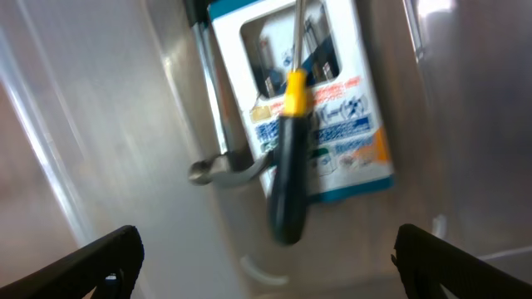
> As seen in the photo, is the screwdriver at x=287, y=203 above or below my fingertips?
In the photo, the screwdriver at x=287, y=203 is above the fingertips.
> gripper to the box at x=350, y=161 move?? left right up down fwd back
The move is 4.9 cm right, 0.0 cm up and 6.5 cm forward.
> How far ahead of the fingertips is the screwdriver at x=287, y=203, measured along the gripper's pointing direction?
Looks like 5.4 cm.
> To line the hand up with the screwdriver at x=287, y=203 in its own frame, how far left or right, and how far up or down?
The alignment correction needed for the screwdriver at x=287, y=203 in the gripper's own frame is 1.3 cm right and 2.1 cm down.
